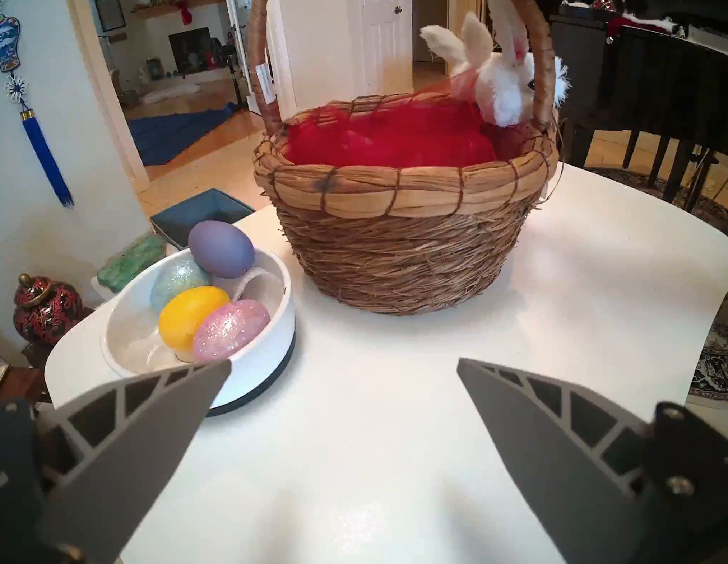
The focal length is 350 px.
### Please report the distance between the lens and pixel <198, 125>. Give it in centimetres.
Somewhere near 354.0 centimetres.

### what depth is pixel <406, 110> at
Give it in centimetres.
Pixel <406, 110> sits about 34.4 centimetres away.

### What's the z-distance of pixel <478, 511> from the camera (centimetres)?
The depth is 17.9 centimetres.

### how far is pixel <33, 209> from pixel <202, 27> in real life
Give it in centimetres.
I get 493.5 centimetres.

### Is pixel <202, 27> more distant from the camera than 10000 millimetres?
Nope.

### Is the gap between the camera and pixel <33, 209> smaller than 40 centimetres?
Nope.

